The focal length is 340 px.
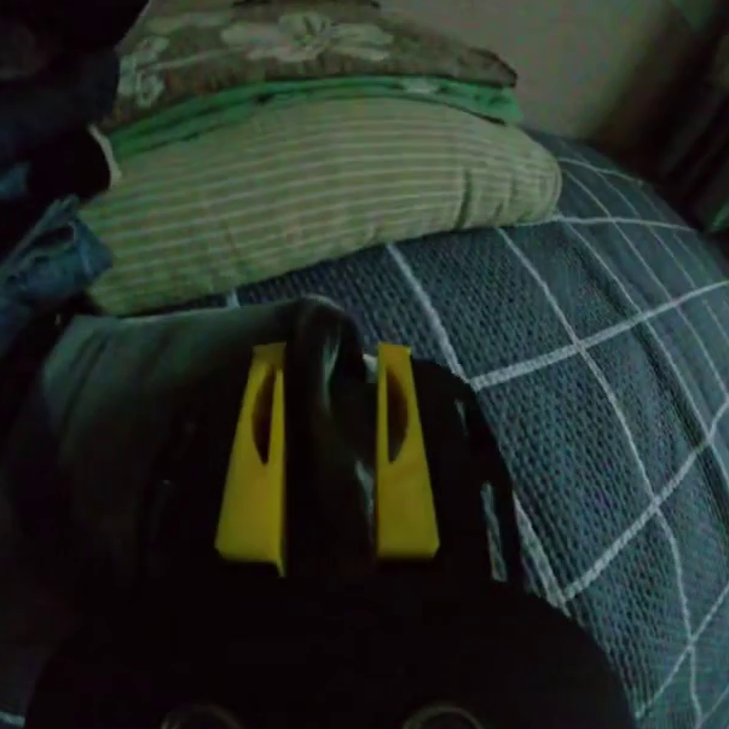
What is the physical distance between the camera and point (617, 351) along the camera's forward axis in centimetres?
33.1

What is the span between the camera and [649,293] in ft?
1.325

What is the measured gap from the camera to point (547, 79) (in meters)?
0.594

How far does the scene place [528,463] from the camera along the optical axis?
0.821ft

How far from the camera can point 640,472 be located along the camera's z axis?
0.263 metres

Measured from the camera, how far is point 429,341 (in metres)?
0.283

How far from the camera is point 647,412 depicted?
29.9 cm

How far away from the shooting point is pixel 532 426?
26.7 centimetres
